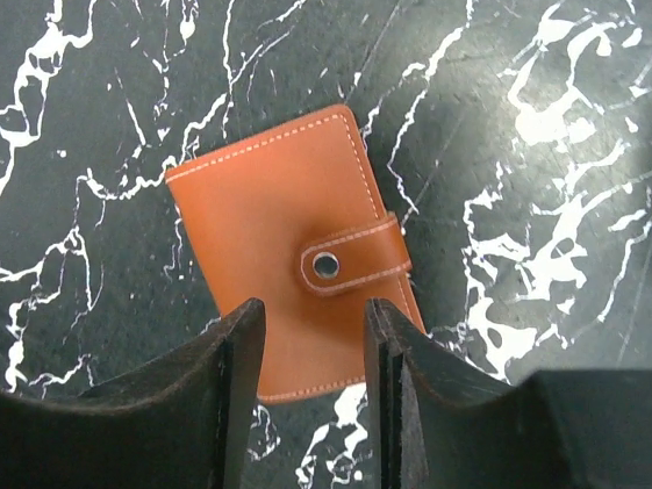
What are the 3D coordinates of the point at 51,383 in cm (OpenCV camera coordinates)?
(-14.7, 7.5, 24.6)

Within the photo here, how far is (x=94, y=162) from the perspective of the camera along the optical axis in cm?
20.3

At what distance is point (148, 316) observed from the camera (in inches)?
8.56

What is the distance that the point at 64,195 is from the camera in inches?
8.32

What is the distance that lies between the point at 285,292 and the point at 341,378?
42mm

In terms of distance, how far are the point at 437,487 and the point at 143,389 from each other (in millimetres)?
47

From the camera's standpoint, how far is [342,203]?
0.165 metres

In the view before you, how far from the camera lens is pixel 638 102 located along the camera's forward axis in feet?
0.479

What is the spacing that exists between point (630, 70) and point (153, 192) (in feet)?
0.603

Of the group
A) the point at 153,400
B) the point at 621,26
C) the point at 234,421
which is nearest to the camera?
the point at 153,400

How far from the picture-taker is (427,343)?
99mm

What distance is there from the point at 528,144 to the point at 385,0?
0.230 feet

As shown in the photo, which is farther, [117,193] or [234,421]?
[117,193]

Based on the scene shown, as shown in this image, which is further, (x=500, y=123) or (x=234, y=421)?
(x=500, y=123)

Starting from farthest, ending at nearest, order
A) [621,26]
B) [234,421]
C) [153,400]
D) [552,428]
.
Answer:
[621,26] > [234,421] > [153,400] > [552,428]

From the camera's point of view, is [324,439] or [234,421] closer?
[234,421]

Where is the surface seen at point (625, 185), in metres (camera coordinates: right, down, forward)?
(0.103, -0.020, 0.153)

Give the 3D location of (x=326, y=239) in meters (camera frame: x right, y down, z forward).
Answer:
(0.000, -0.002, 0.167)

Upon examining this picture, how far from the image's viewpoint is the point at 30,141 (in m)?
0.208

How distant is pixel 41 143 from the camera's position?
0.679ft

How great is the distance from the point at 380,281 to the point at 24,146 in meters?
0.172

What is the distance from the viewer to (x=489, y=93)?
15.6 cm
